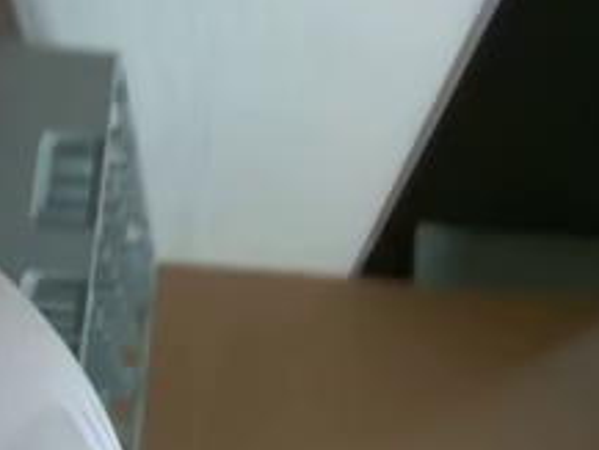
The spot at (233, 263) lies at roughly 1.24 m from the camera.
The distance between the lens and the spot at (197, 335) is 1.20 m.
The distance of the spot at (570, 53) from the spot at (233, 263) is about 0.57 m.
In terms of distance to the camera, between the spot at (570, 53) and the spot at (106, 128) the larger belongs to the spot at (570, 53).
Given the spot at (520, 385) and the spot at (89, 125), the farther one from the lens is the spot at (520, 385).
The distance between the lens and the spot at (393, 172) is 0.99 m.
